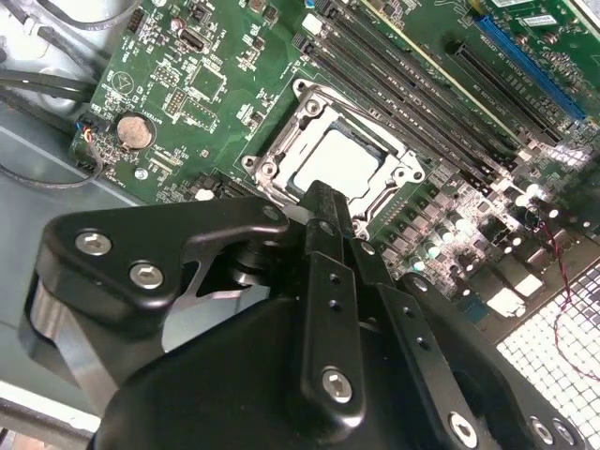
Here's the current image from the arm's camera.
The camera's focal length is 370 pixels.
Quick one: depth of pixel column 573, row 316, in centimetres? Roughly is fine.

23 centimetres

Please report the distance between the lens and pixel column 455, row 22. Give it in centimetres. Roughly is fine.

21 centimetres

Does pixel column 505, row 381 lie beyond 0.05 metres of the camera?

yes

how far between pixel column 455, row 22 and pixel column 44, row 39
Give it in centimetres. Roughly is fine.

24 centimetres

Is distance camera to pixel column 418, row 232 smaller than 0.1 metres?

no

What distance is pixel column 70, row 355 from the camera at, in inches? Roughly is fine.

3 inches

